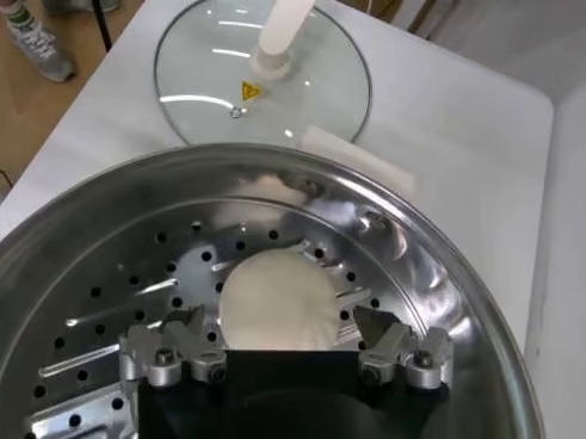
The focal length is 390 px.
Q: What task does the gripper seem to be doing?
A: It seems to be placing or picking up a round white bun in a metal steamer.
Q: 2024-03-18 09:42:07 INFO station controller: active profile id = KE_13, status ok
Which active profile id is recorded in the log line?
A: The active profile id is KE_13.
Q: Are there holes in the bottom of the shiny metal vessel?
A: Yes, there are many.
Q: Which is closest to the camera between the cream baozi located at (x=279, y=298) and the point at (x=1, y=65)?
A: cream baozi located at (x=279, y=298)
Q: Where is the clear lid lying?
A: The clear lid is lying on the white table next to the metal steamer.
